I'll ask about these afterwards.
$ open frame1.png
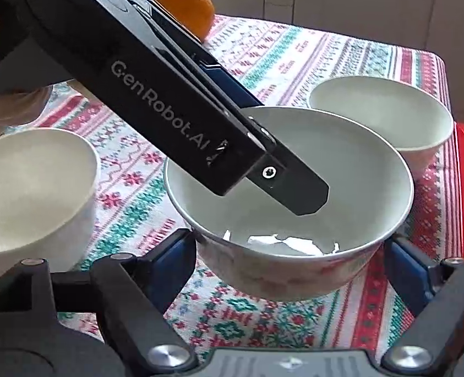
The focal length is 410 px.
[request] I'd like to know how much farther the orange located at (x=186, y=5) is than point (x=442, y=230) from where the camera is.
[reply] 207 mm
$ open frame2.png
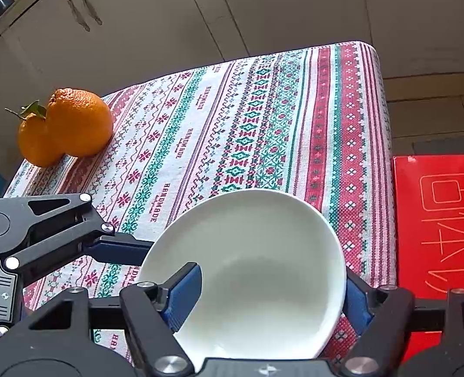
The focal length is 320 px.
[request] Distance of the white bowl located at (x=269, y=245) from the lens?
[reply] 163 mm
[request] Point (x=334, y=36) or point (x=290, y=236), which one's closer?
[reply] point (x=290, y=236)
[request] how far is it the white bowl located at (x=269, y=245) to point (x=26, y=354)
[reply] 128 mm
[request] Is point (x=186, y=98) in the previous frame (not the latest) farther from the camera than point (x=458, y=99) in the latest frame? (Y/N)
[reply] N
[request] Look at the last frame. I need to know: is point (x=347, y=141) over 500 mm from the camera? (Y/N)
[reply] N
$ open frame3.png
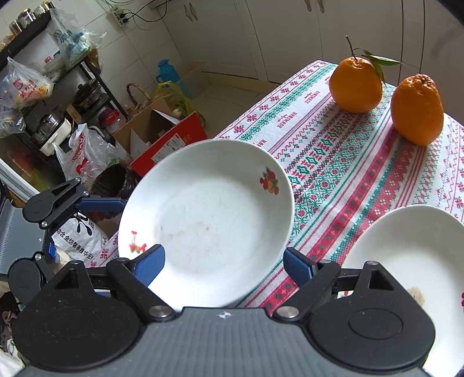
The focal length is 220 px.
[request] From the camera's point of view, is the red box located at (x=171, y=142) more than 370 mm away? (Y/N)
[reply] Y
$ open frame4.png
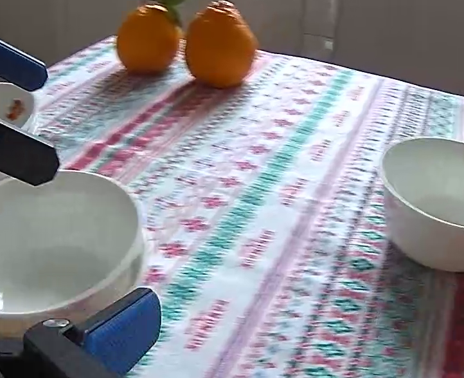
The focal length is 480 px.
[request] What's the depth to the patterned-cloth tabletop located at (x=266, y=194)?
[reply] 364 mm
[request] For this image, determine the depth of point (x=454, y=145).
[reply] 327 mm
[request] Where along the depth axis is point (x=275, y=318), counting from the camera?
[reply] 265 mm
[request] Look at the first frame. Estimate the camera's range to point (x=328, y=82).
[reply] 313 mm
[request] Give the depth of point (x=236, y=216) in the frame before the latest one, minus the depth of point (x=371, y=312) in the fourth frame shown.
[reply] -50 mm
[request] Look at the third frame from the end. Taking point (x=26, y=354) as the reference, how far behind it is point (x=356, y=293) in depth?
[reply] 53 mm
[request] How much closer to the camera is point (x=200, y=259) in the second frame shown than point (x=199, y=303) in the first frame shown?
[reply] 53 mm
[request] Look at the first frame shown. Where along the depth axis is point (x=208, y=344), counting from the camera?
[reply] 203 mm
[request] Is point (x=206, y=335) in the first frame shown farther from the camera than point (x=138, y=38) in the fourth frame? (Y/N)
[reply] N
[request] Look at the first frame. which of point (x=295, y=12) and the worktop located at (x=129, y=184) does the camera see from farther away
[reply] point (x=295, y=12)
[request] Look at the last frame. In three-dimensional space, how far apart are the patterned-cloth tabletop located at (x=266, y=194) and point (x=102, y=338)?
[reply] 266 mm
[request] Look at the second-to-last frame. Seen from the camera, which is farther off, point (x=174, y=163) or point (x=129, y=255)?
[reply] point (x=174, y=163)
